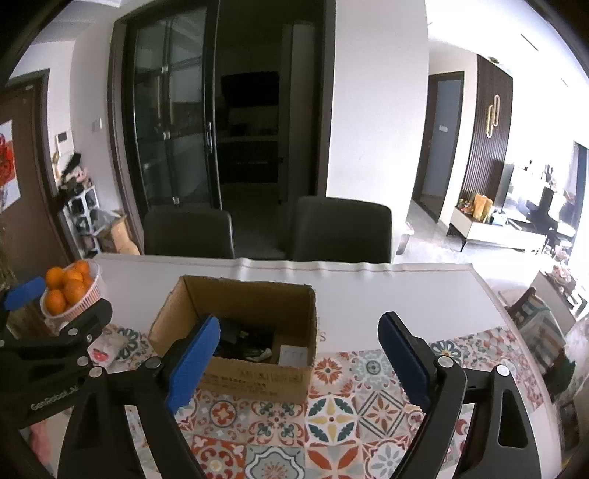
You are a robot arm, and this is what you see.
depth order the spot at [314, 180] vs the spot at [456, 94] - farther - the spot at [456, 94]
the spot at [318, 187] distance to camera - 1.4 m
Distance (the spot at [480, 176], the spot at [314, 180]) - 2.2 m
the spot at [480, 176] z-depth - 1.9 m
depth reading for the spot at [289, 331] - 0.4 m
